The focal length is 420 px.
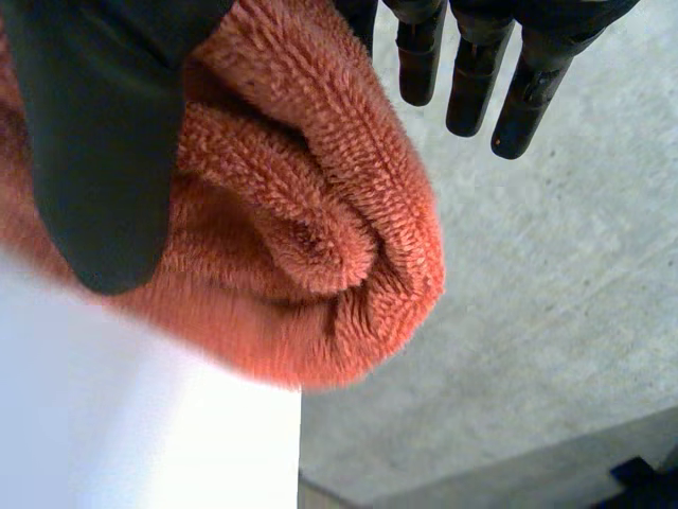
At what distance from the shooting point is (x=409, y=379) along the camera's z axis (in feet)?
2.58

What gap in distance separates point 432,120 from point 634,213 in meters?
0.34

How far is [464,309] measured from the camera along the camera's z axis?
693 mm

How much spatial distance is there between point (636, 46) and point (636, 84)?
0.147 ft

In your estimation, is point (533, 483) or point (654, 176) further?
point (533, 483)

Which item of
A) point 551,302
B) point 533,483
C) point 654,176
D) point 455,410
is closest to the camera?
point 654,176

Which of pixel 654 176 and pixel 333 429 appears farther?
pixel 333 429

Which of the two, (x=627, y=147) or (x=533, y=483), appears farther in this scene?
(x=533, y=483)

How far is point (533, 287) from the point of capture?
26.36 inches

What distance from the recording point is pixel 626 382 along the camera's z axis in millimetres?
806

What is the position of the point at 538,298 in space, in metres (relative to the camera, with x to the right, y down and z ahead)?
(0.334, 0.078, 0.683)

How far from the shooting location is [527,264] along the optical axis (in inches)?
25.34

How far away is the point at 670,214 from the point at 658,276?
0.12 meters

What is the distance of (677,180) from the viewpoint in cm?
57.2

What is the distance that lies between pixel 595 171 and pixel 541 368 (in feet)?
1.30

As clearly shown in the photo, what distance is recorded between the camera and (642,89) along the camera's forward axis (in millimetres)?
505

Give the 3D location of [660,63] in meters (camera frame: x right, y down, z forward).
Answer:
(0.385, -0.222, 0.489)

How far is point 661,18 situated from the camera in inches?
18.28

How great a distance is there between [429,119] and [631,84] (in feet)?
0.81

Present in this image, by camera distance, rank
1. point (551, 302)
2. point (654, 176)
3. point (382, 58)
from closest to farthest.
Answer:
point (382, 58) → point (654, 176) → point (551, 302)

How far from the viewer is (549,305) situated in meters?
0.69

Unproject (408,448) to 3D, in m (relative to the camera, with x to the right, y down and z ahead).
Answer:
(0.162, 0.438, 0.924)

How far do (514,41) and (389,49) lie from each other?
143 millimetres
